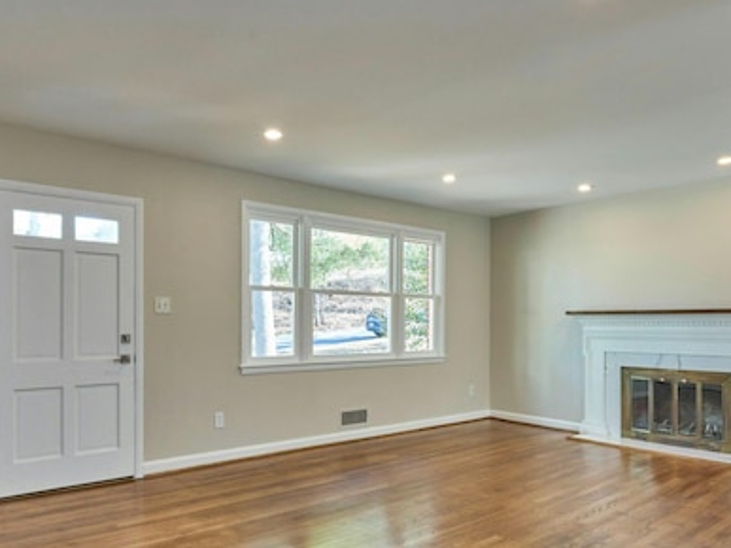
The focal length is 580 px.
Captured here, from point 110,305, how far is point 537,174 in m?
3.74

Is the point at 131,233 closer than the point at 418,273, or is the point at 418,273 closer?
the point at 131,233

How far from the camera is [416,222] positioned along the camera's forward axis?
6.42 m

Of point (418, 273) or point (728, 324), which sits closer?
point (728, 324)

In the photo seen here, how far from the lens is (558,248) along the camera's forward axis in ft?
21.9

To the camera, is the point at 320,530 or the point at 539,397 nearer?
the point at 320,530

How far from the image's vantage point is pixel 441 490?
3.99 meters

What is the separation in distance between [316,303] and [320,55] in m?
2.85

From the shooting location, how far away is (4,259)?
3.61 metres

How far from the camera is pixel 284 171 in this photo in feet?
16.4

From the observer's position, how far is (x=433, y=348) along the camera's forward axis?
6.58 meters

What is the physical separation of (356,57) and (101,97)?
1.53m

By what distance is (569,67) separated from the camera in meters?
3.14

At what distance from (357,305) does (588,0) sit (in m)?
3.71

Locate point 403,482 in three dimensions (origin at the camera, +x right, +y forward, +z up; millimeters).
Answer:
(271, 4173, -1547)

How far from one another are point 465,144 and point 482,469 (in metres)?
2.53

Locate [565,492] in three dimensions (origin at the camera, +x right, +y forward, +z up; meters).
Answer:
(1.38, 4.03, -1.53)

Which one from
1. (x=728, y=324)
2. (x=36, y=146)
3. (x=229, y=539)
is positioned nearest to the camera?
(x=229, y=539)

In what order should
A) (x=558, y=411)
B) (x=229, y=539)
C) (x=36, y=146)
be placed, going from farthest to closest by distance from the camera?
1. (x=558, y=411)
2. (x=36, y=146)
3. (x=229, y=539)

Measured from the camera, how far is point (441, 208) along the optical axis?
6.67 meters

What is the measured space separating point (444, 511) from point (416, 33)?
2706mm

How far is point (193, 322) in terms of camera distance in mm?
4529

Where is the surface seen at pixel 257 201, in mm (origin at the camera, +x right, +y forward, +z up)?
(-952, 5012, 623)
